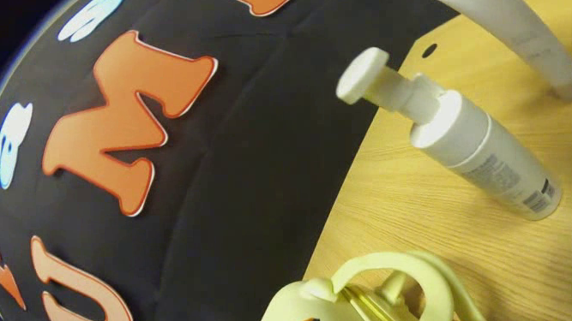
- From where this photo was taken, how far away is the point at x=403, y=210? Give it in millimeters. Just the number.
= 390
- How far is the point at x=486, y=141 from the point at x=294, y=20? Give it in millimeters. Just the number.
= 710
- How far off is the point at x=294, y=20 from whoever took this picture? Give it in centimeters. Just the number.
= 68.4
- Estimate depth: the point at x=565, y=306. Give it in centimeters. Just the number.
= 8.9
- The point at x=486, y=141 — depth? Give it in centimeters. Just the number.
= 13.1
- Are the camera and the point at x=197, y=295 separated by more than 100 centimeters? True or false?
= false
